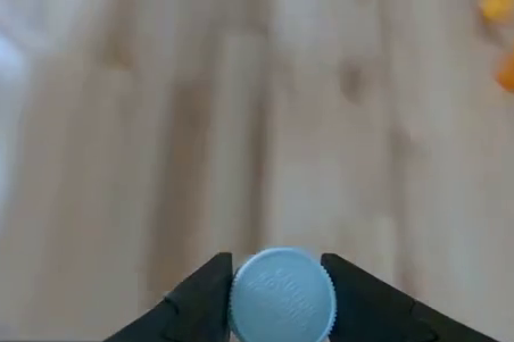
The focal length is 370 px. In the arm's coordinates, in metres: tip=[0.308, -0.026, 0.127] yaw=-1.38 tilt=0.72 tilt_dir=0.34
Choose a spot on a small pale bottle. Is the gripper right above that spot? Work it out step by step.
Small pale bottle: pixel (281, 303)
Spot straight below the gripper: (283, 271)
Offset right in the picture ≈ 0.000 m
Offset up in the picture ≈ -0.011 m
Picture right, in the arm's axes = (cos(yaw), sin(yaw)) = (cos(-1.38), sin(-1.38)) = (0.190, -0.982)
Picture up, in the arm's axes = (-sin(yaw), cos(yaw)) = (0.982, 0.190)
Move = offset right · picture right + offset up · picture up = 0.000 · (0.190, -0.982) + (-0.011) · (0.982, 0.190) = (-0.011, -0.002) m
New position = tip + move = (0.308, -0.026) + (-0.011, -0.002) = (0.297, -0.028) m
Length of the move = √((-0.011)² + (-0.002)²) = 0.011 m
Lined up (within 0.02 m)? 0.011 < 0.02, so yes
